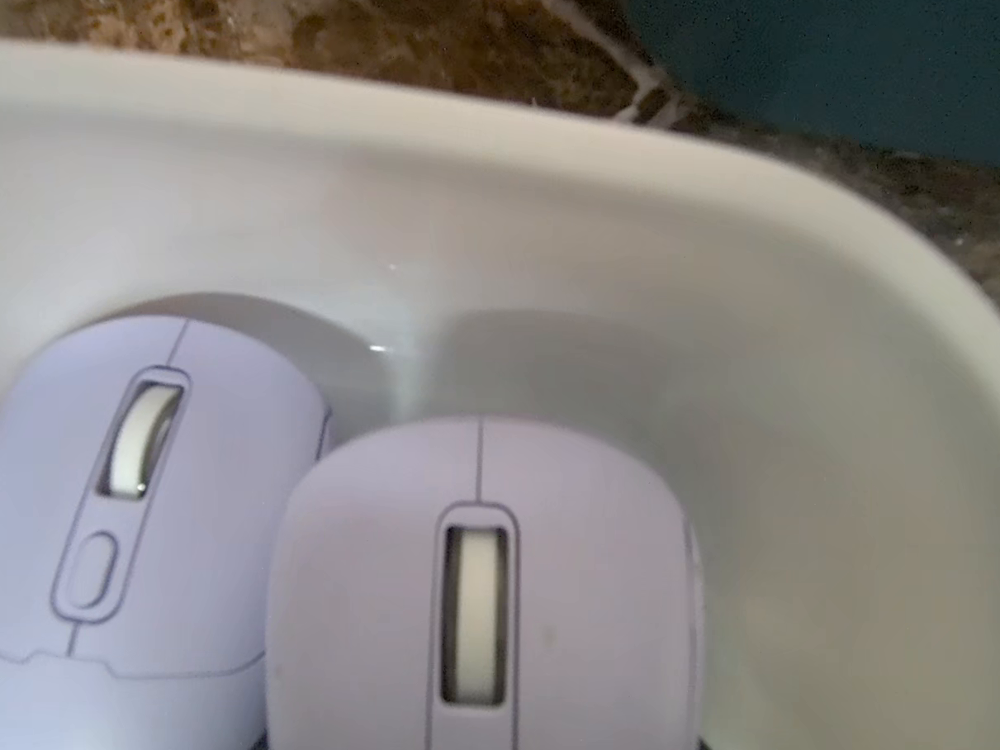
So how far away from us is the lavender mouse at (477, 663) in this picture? 6.5 cm
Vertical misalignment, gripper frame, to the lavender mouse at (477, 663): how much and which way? up: 3.6 cm
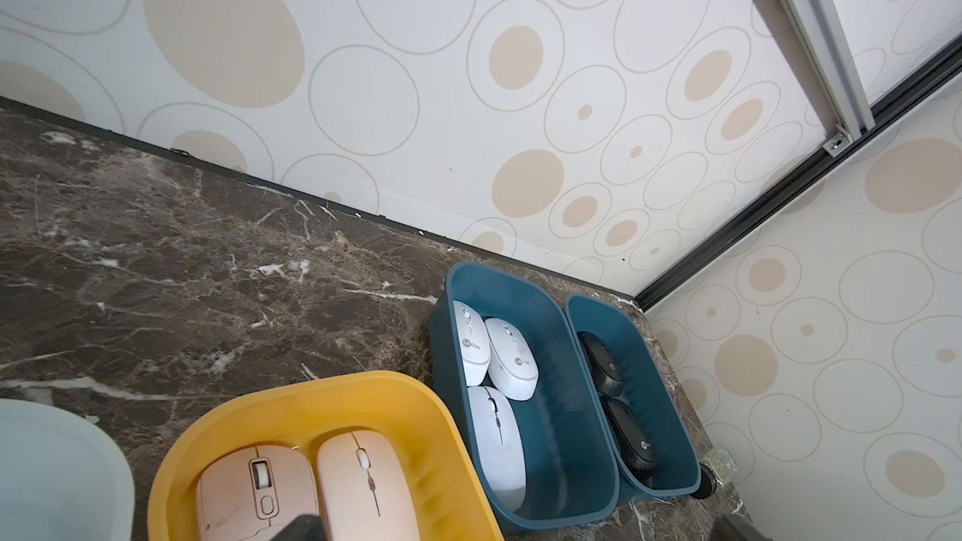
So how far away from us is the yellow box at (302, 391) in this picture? 22.9 cm
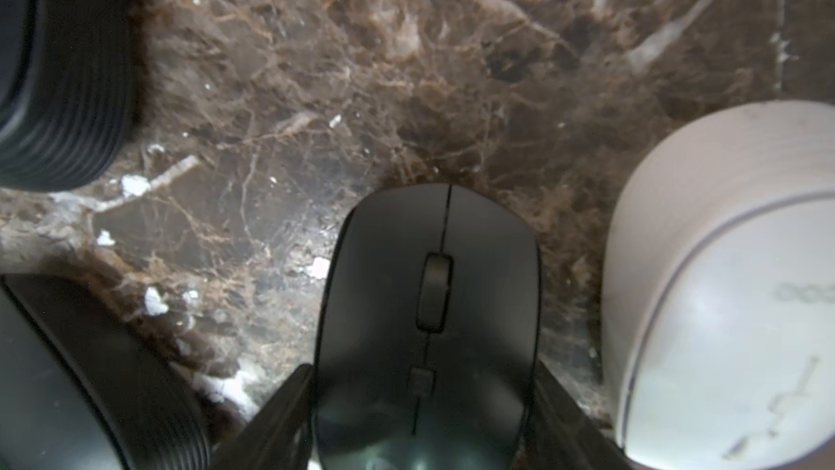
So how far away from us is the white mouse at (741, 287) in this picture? 6.3 cm
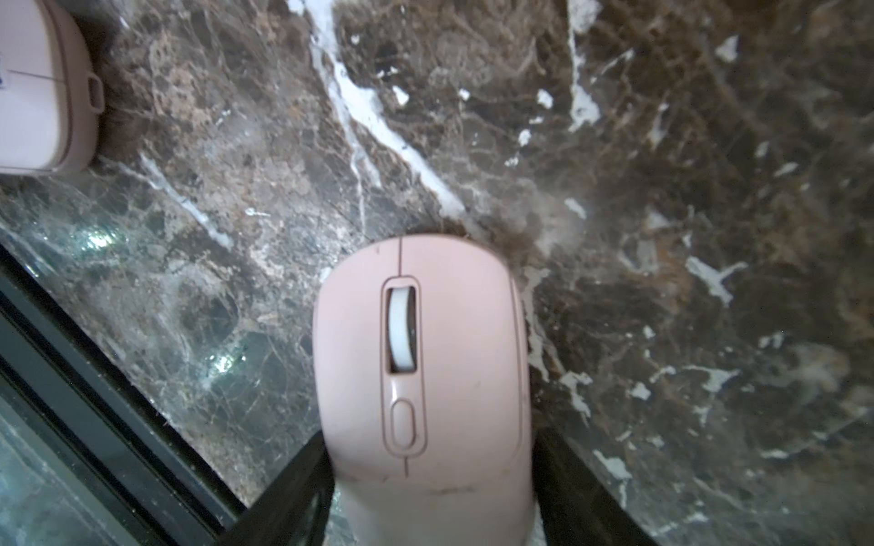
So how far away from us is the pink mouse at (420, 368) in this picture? 7.4 cm
